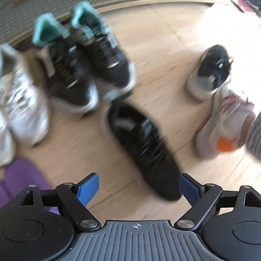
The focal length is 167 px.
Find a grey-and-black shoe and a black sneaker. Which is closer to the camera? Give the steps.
Grey-and-black shoe: pixel (210, 72), depth ~ 37.8 cm
Black sneaker: pixel (146, 151), depth ~ 28.7 cm
Compare the depths: 28.7 < 37.8
Closer: black sneaker
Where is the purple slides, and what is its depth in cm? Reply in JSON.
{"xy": [14, 182], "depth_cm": 26.8}
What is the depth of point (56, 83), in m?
0.291
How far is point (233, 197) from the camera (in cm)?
8.4
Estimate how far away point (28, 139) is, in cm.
27.2
